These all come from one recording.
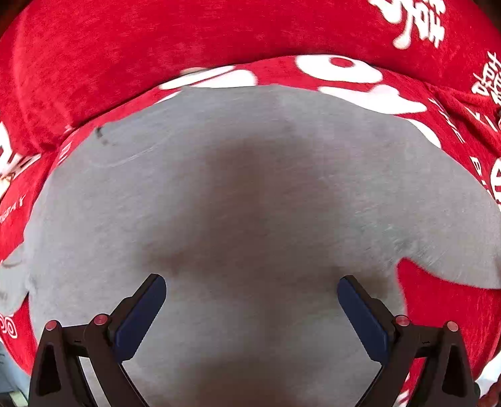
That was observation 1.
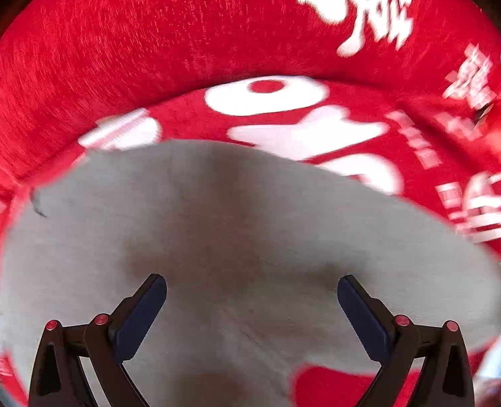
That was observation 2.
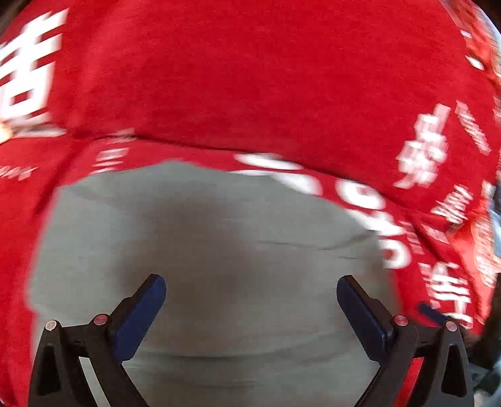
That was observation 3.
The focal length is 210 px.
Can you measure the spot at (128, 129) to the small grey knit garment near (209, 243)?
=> approx. 24.0 cm
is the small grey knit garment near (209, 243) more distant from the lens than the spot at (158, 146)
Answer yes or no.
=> no
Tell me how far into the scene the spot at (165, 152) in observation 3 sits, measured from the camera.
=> approx. 29.8 cm
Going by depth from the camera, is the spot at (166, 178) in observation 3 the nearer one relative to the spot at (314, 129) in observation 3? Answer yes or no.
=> yes
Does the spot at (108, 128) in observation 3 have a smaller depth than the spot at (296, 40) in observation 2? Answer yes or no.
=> no
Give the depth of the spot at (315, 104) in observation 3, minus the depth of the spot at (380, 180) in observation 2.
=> 10.7 cm
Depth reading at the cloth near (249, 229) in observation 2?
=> approx. 13.4 cm
